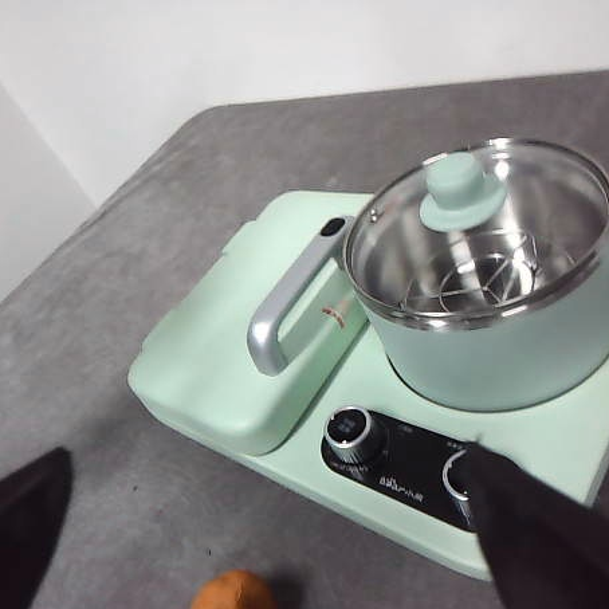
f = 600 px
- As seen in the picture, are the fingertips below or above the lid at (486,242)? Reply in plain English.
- In the picture, the fingertips are below the lid at (486,242).
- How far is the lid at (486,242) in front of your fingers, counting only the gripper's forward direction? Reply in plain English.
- Looking down the gripper's axis, the fingertips are behind the lid at (486,242) by 25.1 cm.
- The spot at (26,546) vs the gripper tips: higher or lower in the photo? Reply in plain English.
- In the photo, the spot at (26,546) appears lower than the gripper tips.
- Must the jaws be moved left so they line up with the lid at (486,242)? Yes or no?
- No
